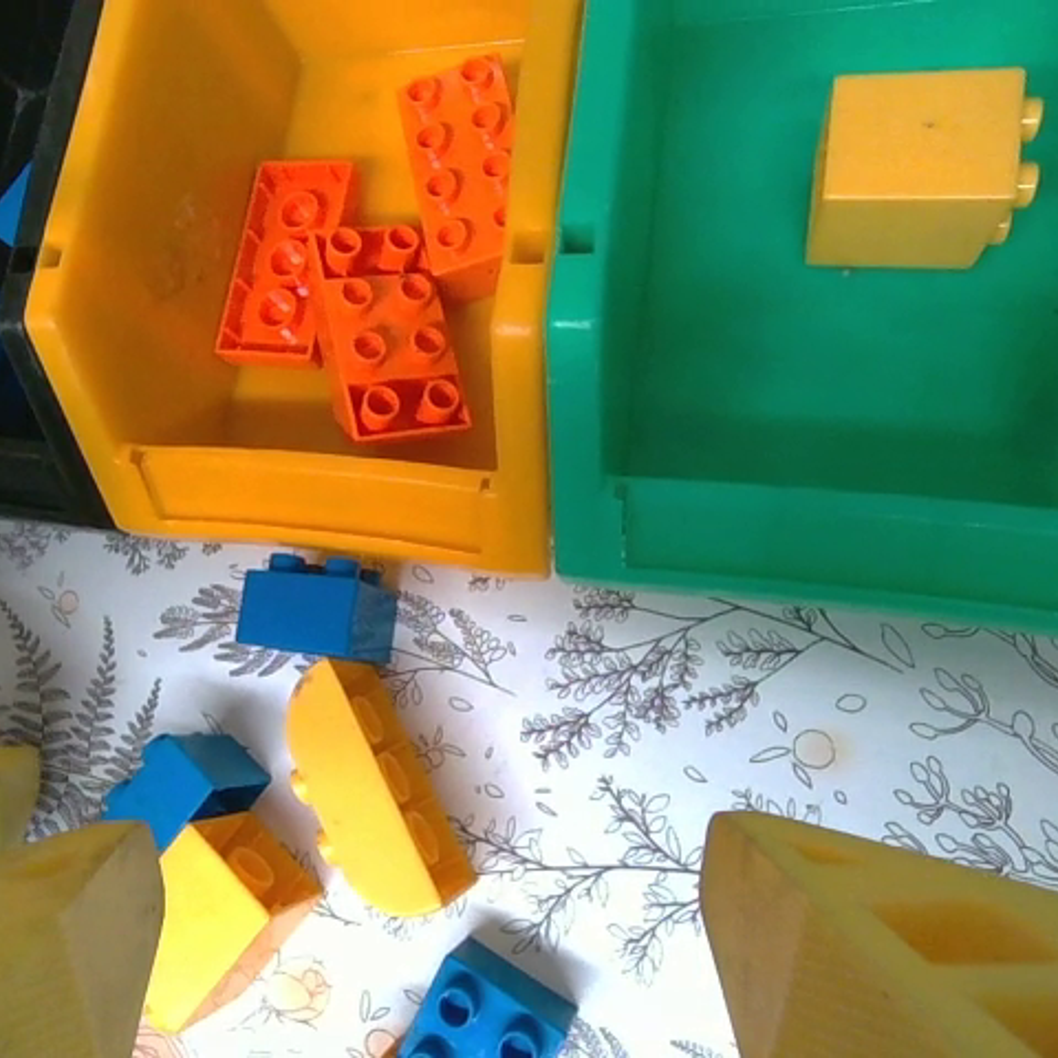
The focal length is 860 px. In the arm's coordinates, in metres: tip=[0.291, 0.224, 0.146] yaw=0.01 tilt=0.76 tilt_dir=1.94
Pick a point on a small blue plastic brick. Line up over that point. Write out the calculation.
Small blue plastic brick: at (197, 776)
Going straight down, the gripper lands at: (598, 799)
Error right in the image ≈ -0.095 m
Error up in the image ≈ 0.008 m
Image right, in the arm's axes = (cos(yaw), sin(yaw)) = (cos(0.01), sin(0.01)) = (1.000, 0.010)
Image up, in the arm's axes = (-sin(yaw), cos(yaw)) = (-0.010, 1.000)
Move = error right × image right + error up × image up = -0.095 × (1.000, 0.010) + 0.008 × (-0.010, 1.000) = (-0.095, 0.007) m
Goal = tip + move = (0.291, 0.224) + (-0.095, 0.007) = (0.196, 0.231) m
Length of the move = √((-0.095)² + 0.007²) = 0.095 m
Lined up before moving (within 0.02 m)? 0.095 ≥ 0.02, so no
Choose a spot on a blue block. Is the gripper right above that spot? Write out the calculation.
Blue block: at (333, 611)
Going straight down, the gripper lands at: (598, 799)
Error right in the image ≈ -0.057 m
Error up in the image ≈ 0.047 m
Image right, in the arm's axes = (cos(yaw), sin(yaw)) = (cos(0.01), sin(0.01)) = (1.000, 0.010)
Image up, in the arm's axes = (-sin(yaw), cos(yaw)) = (-0.010, 1.000)
Move = error right × image right + error up × image up = -0.057 × (1.000, 0.010) + 0.047 × (-0.010, 1.000) = (-0.057, 0.046) m
Goal = tip + move = (0.291, 0.224) + (-0.057, 0.046) = (0.234, 0.270) m
Length of the move = √((-0.057)² + 0.046²) = 0.073 m
Lined up (within 0.02 m)? 0.073 ≥ 0.02, so no
